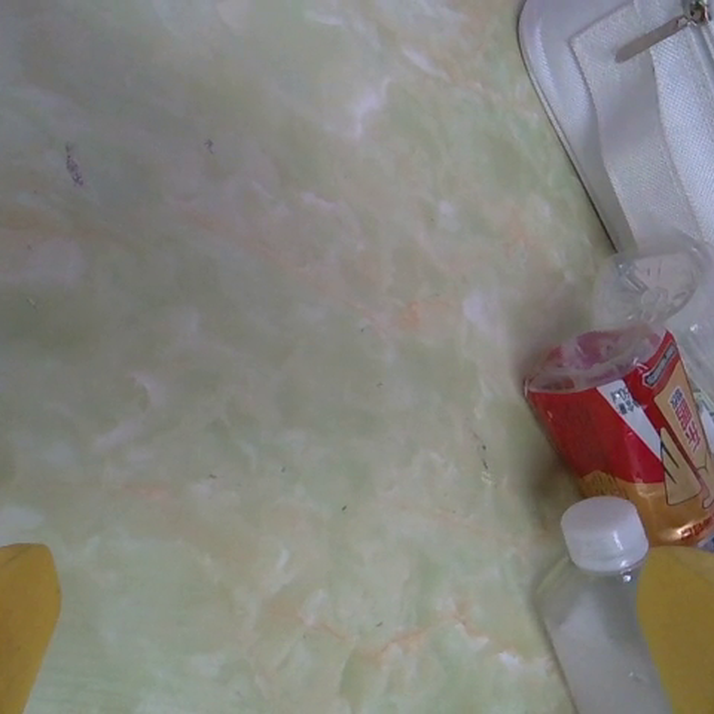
According to the camera on the gripper, do we move up or down to point at the white case at pixel <696, 134>?
up

The gripper needs to line up with the red-labelled bottle at pixel <625, 446>; what side-to-side move does that take? Use mm. Leave out the unit. Count left as positive.
-115

The white-capped bottle at pixel <603, 533> sits on which side of the fingers, left or right?
right

Give me the side offset to the white case at pixel <696, 134>, measured from the fingertips. Use mm. Leave out the unit. Use signs: + is left.
-171

How far should I advance the hand so its fingertips are level with the white-capped bottle at pixel <603, 533>? Use mm. Leave out the unit.
93

How far does the TCP still need to travel forward to reach the level of the red-labelled bottle at pixel <625, 446>? Use mm. Leave out the unit.
126

